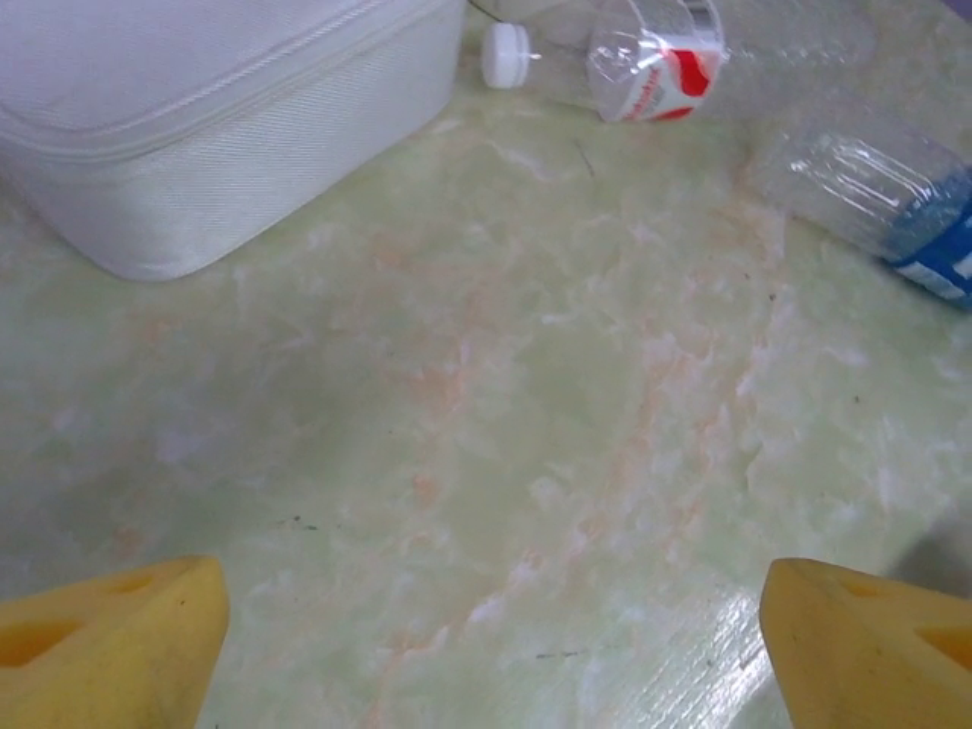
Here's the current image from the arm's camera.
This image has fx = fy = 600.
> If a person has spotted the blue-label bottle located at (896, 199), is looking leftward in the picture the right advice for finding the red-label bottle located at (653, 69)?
yes
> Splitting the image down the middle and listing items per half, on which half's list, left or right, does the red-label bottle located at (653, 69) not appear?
left
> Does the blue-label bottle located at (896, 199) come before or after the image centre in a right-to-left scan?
before
